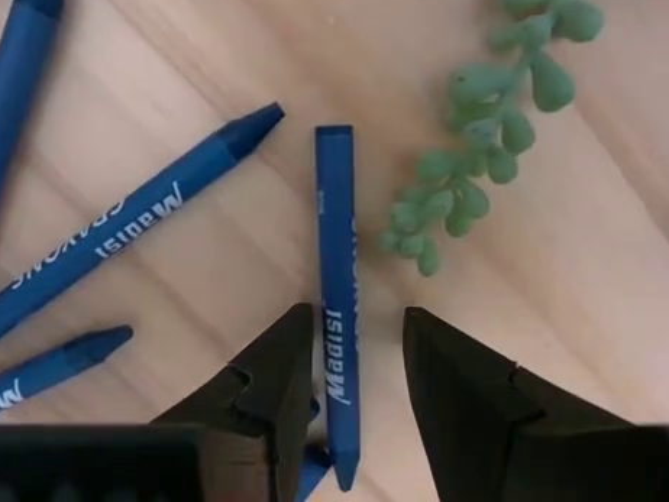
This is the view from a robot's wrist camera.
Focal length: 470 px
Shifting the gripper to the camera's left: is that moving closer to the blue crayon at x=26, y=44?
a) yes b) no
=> a
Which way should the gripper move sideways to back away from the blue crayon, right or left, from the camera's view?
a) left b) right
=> b
